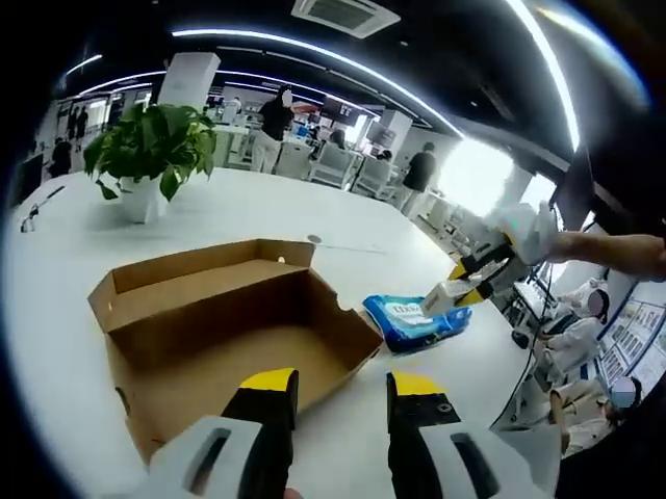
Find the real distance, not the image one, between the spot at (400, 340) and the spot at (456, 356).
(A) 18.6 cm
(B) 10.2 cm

(A) 18.6 cm

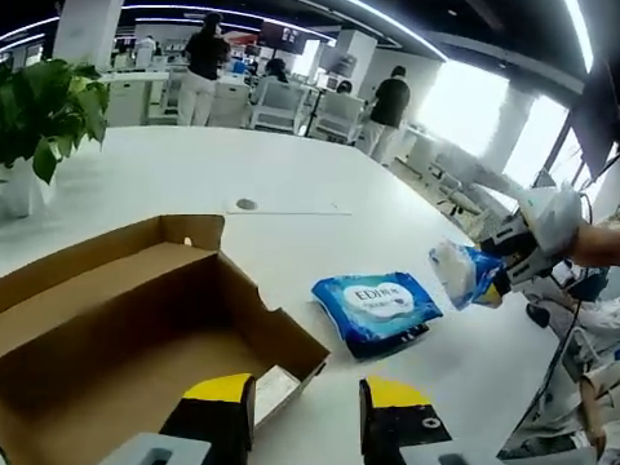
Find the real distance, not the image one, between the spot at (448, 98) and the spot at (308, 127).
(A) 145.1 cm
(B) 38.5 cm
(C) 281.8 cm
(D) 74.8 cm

(C) 281.8 cm

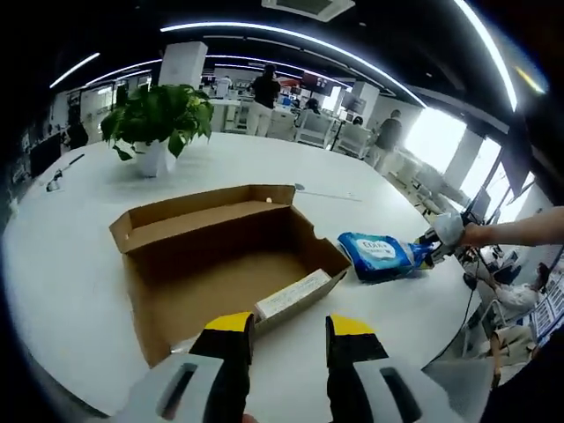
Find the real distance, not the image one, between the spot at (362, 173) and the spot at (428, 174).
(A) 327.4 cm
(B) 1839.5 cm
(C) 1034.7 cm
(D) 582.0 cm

(A) 327.4 cm

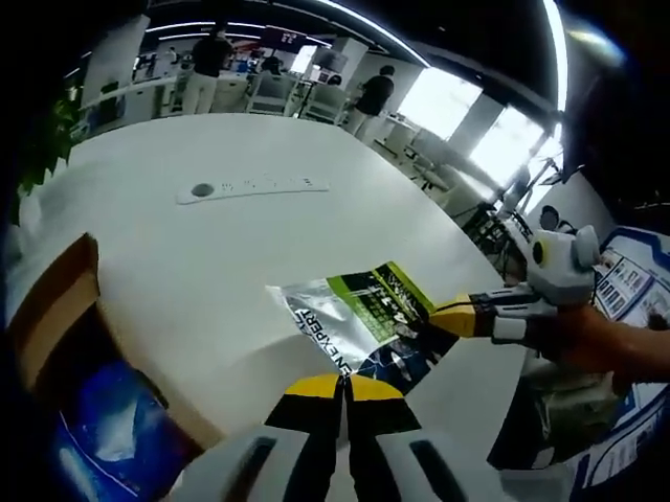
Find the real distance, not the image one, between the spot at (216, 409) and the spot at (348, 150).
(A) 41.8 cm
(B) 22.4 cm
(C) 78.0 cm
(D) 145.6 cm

(C) 78.0 cm

